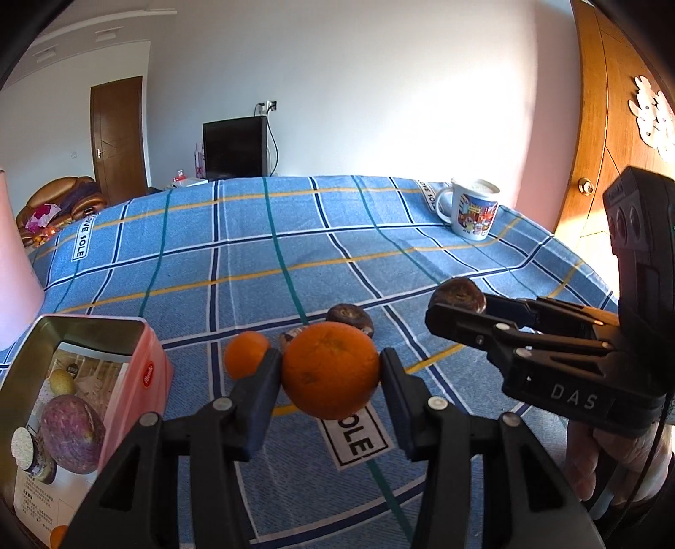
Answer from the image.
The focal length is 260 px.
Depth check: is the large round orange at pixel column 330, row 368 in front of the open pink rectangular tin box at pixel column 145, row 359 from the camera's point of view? Yes.
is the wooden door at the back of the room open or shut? the door at the back looks shut.
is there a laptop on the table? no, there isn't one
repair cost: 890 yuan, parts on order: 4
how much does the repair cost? the repair costs 890 yuan.
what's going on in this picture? a black gripper is holding an orange over a table with a blue plaid cloth, with a pink tin, a mug and a second gripper also in view.
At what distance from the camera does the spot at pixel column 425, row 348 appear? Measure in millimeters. About 198 mm from the camera.
